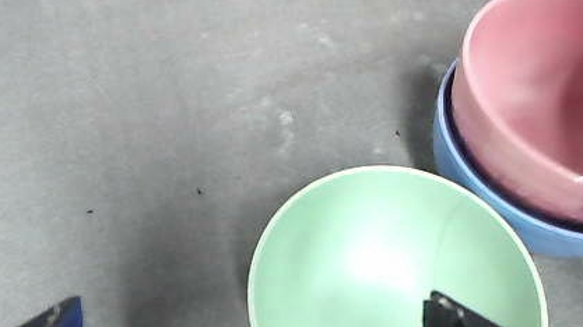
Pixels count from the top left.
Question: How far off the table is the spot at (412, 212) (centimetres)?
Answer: 5 cm

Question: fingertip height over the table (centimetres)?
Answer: 25 cm

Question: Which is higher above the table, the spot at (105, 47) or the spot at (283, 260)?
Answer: the spot at (283, 260)

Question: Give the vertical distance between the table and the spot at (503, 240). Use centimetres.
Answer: 7 cm

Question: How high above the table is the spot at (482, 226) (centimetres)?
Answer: 7 cm

